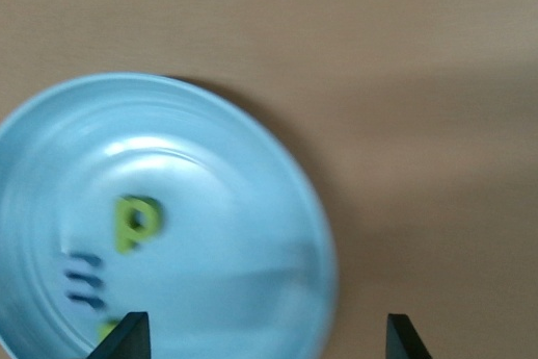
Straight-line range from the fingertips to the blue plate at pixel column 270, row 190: 0.074 m.
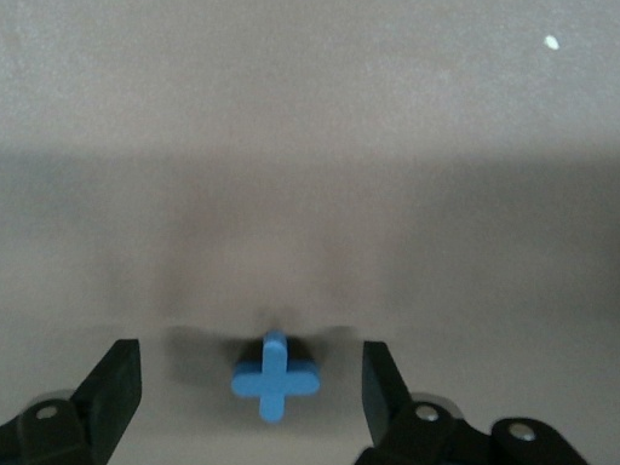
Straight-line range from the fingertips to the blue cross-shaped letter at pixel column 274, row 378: 0.009 m.
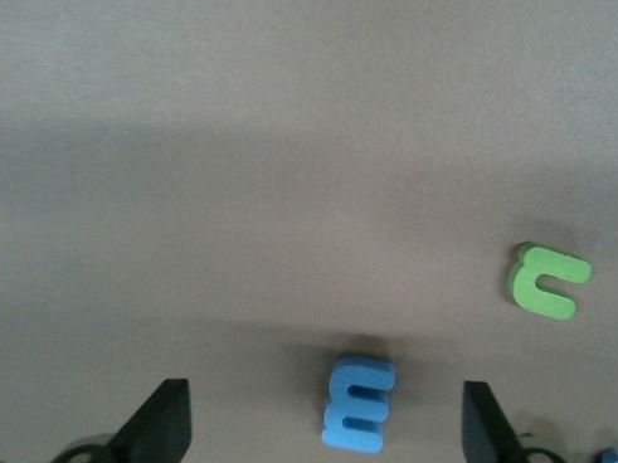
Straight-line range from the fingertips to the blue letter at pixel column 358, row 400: 0.024 m.
